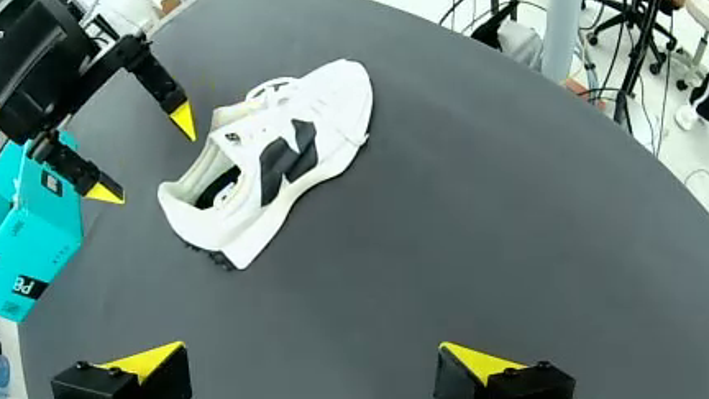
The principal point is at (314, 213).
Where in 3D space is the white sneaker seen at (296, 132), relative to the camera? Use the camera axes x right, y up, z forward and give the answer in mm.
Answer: (-18, 88, 345)
